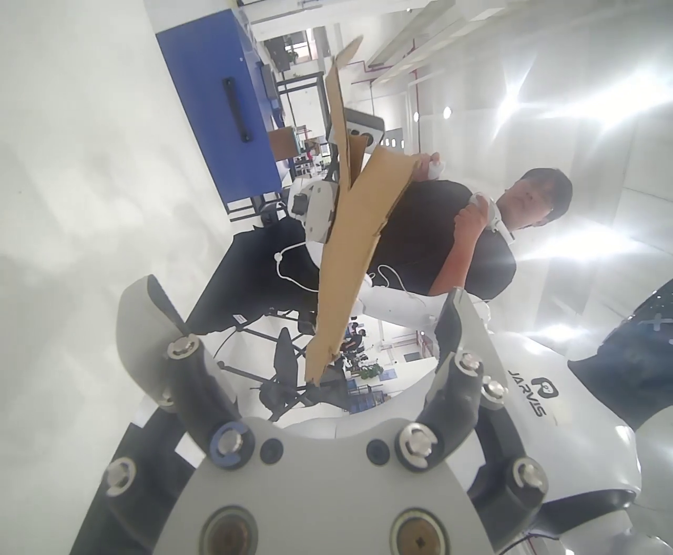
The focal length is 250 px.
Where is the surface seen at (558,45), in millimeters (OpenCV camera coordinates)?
(3943, -3952, 3717)

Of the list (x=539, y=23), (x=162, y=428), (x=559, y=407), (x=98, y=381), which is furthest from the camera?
(x=539, y=23)

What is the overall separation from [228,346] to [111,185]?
5.877 feet

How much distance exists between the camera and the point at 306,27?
4.832 meters

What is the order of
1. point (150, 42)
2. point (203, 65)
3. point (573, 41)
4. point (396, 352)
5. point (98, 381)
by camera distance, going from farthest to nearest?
point (396, 352) > point (573, 41) > point (203, 65) > point (150, 42) > point (98, 381)

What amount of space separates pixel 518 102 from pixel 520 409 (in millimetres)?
6559

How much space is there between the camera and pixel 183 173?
47.9 cm

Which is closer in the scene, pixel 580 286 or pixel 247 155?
pixel 247 155

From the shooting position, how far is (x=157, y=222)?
37.3cm

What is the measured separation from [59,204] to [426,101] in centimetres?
852.9

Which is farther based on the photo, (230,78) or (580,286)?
(580,286)

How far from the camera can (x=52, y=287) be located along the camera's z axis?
0.672 feet

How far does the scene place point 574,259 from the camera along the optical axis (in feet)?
13.486

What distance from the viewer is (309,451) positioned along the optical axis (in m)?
0.057

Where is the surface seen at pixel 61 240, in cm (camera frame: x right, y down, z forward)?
(-25.1, -3.4, 22.1)

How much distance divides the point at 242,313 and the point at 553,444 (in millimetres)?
817

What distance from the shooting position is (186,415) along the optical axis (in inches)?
2.50

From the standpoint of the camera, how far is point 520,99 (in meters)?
4.537

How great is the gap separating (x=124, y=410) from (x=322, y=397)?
1.811 m

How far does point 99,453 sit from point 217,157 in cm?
60.9

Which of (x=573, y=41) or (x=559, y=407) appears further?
(x=573, y=41)

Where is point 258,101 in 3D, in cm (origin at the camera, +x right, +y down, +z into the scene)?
(-17.2, -44.1, 61.5)

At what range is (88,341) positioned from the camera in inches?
8.97
